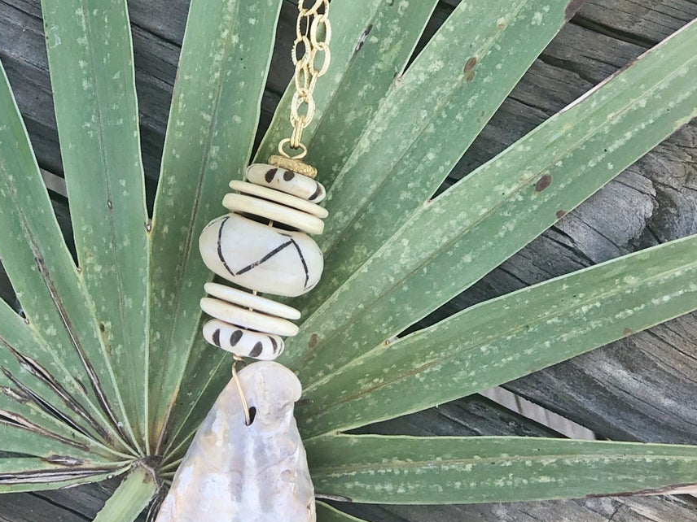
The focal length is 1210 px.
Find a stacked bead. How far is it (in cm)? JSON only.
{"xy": [262, 257], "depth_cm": 22.5}
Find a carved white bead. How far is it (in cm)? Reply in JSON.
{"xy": [260, 255], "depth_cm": 22.5}
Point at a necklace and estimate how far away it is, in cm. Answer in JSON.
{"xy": [260, 258], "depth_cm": 22.5}
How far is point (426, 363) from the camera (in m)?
0.248
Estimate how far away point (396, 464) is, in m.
0.254
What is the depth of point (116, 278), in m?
0.247
